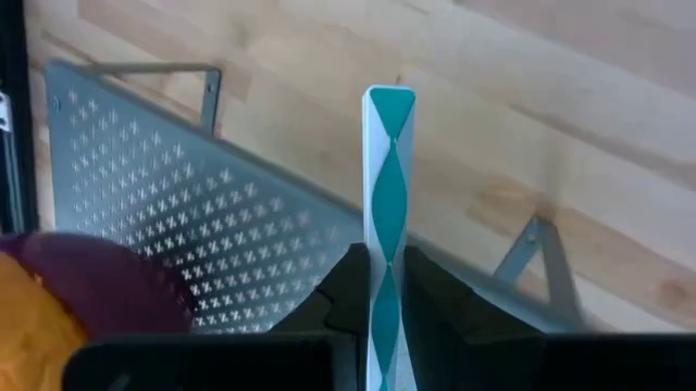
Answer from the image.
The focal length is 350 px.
The distance from the camera to the slim white-and-teal knife at pixel 387,206 is 9.6 cm.
A straight line from pixel 58,165 to the slim white-and-teal knife at pixel 387,206 would be 26.5 cm long.
From where the picture was taken, pixel 328,173 is about 32.4 cm away.
The distance from the camera to pixel 355,293 comes out to 7.2 cm.
In this image, the depth of pixel 113,193 is roughly 23.3 cm.
Of pixel 58,165 and pixel 75,60, the shallower in depth is pixel 58,165.
The vector from pixel 328,173 to pixel 58,29 has a length of 36.1 cm.
